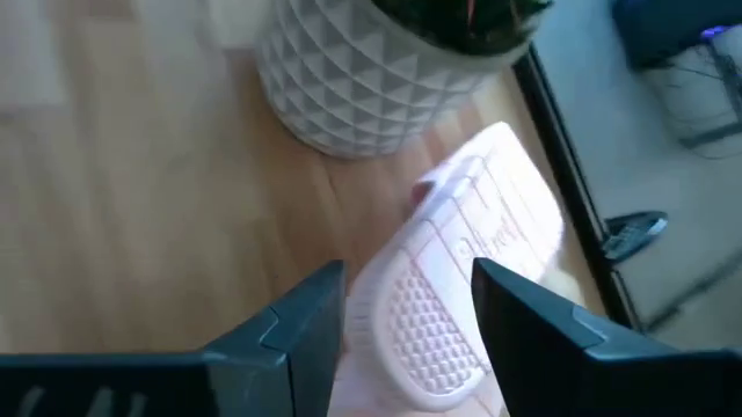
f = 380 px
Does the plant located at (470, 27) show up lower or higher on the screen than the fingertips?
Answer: Higher
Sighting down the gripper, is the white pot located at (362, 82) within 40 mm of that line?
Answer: No
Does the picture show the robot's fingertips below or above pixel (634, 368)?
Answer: Above
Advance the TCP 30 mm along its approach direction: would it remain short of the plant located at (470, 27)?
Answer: Yes
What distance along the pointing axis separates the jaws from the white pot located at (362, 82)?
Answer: 3.8 in
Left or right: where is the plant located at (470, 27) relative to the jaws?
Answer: Right
